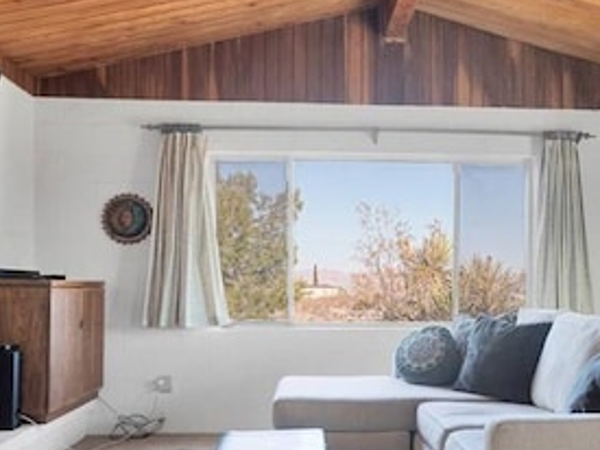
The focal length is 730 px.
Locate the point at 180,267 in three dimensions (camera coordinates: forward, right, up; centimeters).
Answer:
(485, -77, -29)

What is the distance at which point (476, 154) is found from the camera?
4999 mm

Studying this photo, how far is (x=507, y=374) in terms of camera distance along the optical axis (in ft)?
11.0

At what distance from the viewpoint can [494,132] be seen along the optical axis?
5.01 m

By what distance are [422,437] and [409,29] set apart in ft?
9.73

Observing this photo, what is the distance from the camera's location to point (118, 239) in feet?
16.4

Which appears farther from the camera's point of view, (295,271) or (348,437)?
(295,271)

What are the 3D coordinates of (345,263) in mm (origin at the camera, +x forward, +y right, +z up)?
(5020, 328, -271)

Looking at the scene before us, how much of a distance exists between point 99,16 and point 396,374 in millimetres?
2581

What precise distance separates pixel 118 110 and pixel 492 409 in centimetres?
323

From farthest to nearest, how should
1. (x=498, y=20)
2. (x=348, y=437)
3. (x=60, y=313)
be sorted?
(x=498, y=20) → (x=60, y=313) → (x=348, y=437)

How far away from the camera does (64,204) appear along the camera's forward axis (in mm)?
5015

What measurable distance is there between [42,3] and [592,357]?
318cm

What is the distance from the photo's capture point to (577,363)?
287cm

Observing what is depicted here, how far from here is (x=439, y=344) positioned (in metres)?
3.77

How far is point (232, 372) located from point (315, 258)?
952 millimetres

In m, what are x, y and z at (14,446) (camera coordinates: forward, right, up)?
(3.47, -1.33, -1.05)

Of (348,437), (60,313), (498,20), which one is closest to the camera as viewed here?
(348,437)

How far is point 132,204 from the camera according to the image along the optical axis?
498cm

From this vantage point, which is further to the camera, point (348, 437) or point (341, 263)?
point (341, 263)

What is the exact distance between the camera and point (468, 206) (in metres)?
5.05

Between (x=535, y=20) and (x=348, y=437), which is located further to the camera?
(x=535, y=20)

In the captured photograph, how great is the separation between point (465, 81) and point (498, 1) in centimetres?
65
